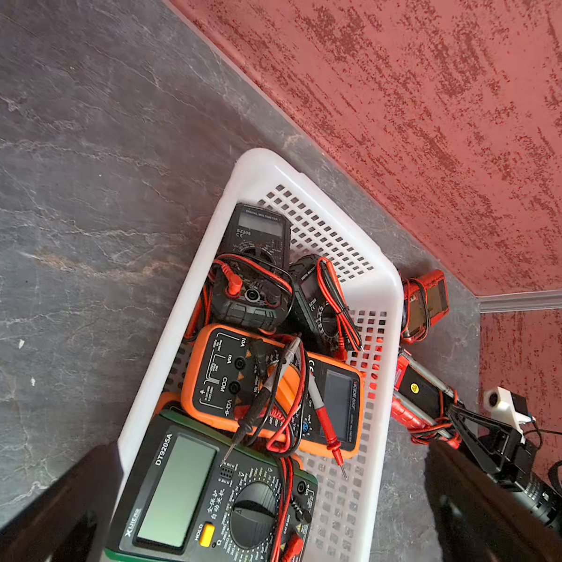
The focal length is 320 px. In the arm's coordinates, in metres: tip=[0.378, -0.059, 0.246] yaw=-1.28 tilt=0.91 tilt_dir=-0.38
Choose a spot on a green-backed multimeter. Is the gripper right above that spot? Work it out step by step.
Green-backed multimeter: at (196, 508)
Where the gripper would land: (139, 401)
Error right in the picture ≈ 0.054 m
Error up in the picture ≈ -0.078 m
Picture right, in the arm's axes = (cos(yaw), sin(yaw)) = (cos(-1.28), sin(-1.28)) = (0.287, -0.958)
Picture up, in the arm's axes = (-sin(yaw), cos(yaw)) = (0.958, 0.287)
Move = error right × picture right + error up × picture up = 0.054 × (0.287, -0.958) + (-0.078) × (0.958, 0.287) = (-0.059, -0.074) m
Goal = tip + move = (0.378, -0.059) + (-0.059, -0.074) = (0.319, -0.133) m
Distance to move = √((-0.059)² + (-0.074)²) = 0.095 m
Lined up (within 0.02 m)? 0.095 ≥ 0.02, so no
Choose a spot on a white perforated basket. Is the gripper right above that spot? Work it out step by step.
White perforated basket: at (265, 182)
Where the gripper would land: (139, 401)
Error right in the picture ≈ 0.109 m
Error up in the picture ≈ 0.176 m
Picture right, in the arm's axes = (cos(yaw), sin(yaw)) = (cos(-1.28), sin(-1.28)) = (0.287, -0.958)
Picture up, in the arm's axes = (-sin(yaw), cos(yaw)) = (0.958, 0.287)
Move = error right × picture right + error up × picture up = 0.109 × (0.287, -0.958) + 0.176 × (0.958, 0.287) = (0.200, -0.054) m
Goal = tip + move = (0.378, -0.059) + (0.200, -0.054) = (0.578, -0.113) m
Distance to move = √(0.200² + (-0.054)²) = 0.207 m
Lined up (within 0.02 m)? 0.207 ≥ 0.02, so no
